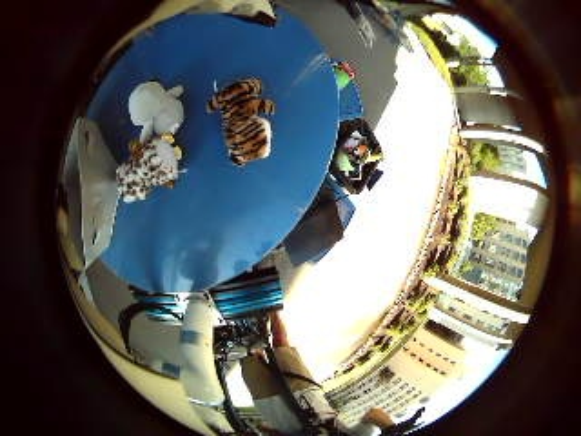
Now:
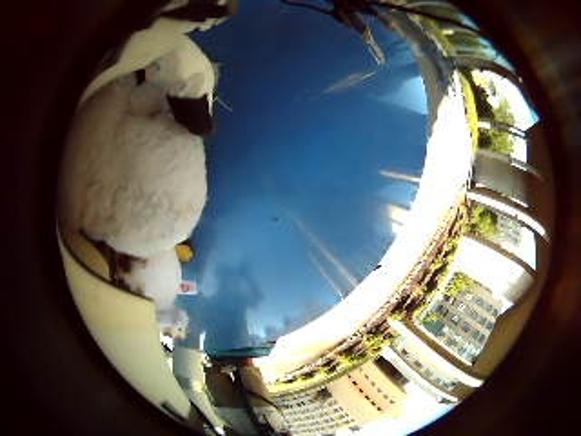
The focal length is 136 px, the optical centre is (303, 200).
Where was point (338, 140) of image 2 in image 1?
hidden
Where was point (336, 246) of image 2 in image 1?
hidden
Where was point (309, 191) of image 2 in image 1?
hidden
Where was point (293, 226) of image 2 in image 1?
hidden
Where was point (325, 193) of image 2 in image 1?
hidden
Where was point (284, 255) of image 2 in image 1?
hidden
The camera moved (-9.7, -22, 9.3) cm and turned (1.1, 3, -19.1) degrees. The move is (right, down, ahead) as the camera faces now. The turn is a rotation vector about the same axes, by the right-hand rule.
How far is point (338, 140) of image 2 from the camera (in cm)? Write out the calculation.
Match in image 1: hidden, so can't triangulate
Depth by eye ≈ 14.7 cm
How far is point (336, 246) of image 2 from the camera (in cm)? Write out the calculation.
Match in image 1: hidden, so can't triangulate
Depth by eye ≈ 19.5 cm
